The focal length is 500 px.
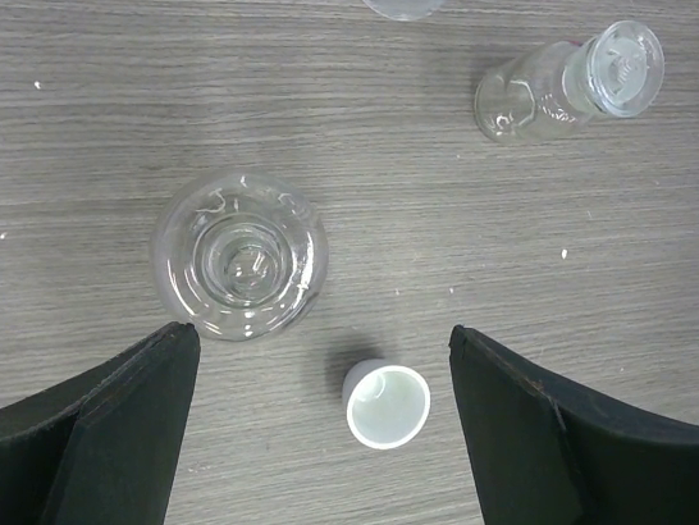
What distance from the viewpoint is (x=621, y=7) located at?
1.023 feet

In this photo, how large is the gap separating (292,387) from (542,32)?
0.252 metres

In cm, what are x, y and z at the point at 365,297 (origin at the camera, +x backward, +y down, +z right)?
(-28.8, 2.0, 0.9)

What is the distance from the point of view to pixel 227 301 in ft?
0.677

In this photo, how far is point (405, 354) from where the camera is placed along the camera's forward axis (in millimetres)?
299

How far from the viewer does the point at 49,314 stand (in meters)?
0.243

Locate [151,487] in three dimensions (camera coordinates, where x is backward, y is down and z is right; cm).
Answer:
(-10.8, 5.0, -4.4)

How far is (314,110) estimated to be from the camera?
0.268m

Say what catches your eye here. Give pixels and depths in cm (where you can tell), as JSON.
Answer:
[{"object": "glass flask", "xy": [240, 255]}, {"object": "white dish", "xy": [387, 405], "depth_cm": 27.3}, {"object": "table", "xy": [51, 118], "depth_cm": 23.3}]

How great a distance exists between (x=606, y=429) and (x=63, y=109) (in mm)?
256

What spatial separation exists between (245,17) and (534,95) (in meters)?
0.149

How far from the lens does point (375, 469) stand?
0.995ft

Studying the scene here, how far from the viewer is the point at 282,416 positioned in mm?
283

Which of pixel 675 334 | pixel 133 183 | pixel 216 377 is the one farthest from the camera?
pixel 675 334

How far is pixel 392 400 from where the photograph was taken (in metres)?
0.273

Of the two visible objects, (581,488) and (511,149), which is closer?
(581,488)

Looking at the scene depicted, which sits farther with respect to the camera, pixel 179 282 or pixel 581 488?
pixel 179 282

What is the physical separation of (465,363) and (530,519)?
0.153ft
